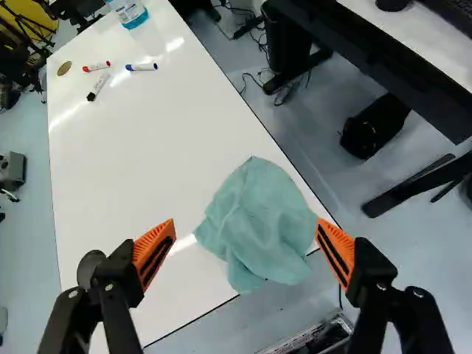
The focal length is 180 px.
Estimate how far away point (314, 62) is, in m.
1.36
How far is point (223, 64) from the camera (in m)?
1.61
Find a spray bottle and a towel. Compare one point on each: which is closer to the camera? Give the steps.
Spray bottle: pixel (128, 10), depth: about 60.5 cm
Towel: pixel (258, 220), depth: about 27.5 cm
Compare the depths: 27.5 < 60.5
Answer: towel
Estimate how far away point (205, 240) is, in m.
0.33
